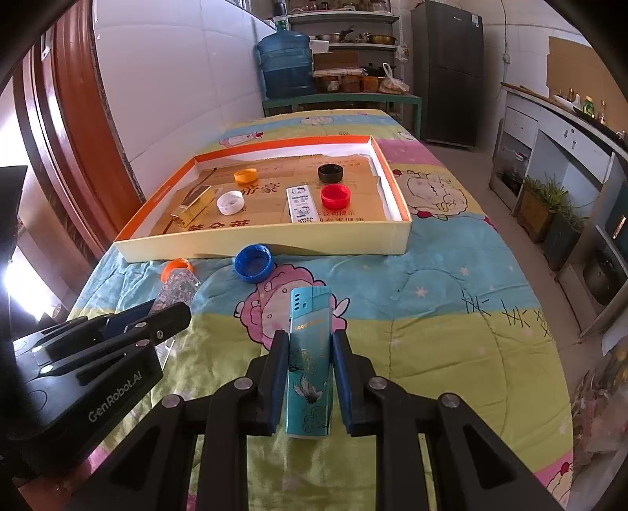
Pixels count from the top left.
Operator: Before I do anything, I need to know how wide the red cap at (x=334, y=195) is. Report lengths in cm.
Robot: about 3.0 cm
Operator: Is the teal lighter at (x=308, y=391) or is the red cap at (x=334, y=195) the farther one from the camera?
Robot: the red cap
